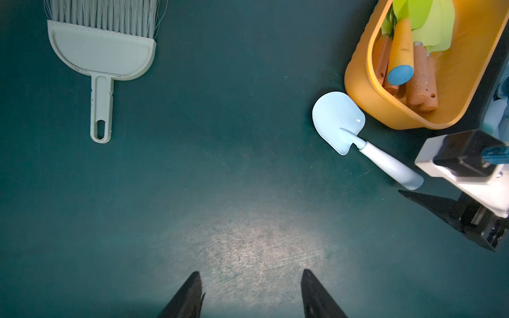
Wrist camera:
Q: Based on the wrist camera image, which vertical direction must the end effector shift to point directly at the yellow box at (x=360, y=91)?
up
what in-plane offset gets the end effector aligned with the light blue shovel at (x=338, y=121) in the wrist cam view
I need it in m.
0.134 metres right; 0.025 metres up
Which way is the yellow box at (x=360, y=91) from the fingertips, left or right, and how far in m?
0.153 metres right
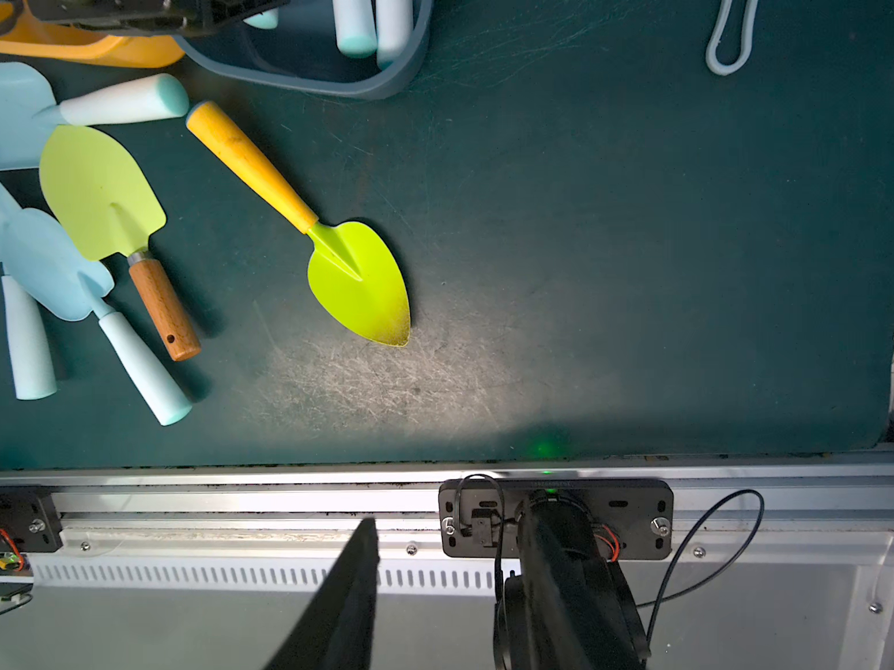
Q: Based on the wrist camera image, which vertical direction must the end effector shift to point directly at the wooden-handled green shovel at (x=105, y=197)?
up
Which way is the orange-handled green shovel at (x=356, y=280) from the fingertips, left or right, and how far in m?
0.076 metres left
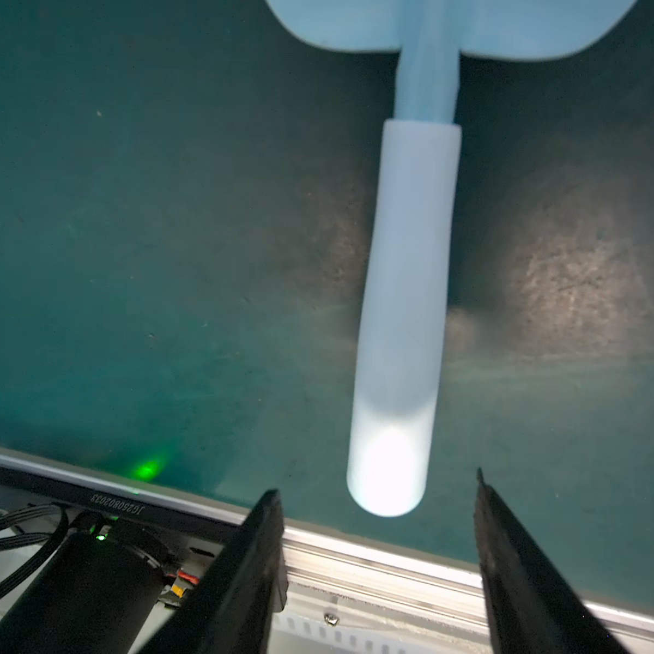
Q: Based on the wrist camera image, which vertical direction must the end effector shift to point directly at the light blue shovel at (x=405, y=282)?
up
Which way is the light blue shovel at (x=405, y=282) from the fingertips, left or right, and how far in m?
0.003 metres right
